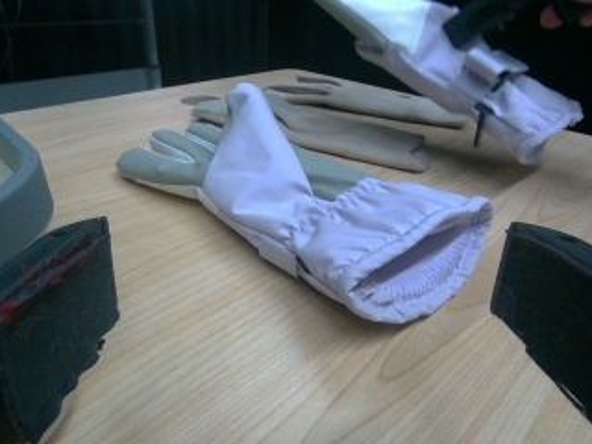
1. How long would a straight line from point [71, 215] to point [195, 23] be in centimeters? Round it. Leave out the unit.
111
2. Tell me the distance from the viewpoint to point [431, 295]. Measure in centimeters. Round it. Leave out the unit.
19
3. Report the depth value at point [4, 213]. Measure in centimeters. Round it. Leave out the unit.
8
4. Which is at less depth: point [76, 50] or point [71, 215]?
point [71, 215]
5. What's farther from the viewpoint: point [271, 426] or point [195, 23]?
point [195, 23]
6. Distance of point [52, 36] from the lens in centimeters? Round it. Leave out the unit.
98
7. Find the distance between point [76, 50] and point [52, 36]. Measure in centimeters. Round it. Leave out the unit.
6
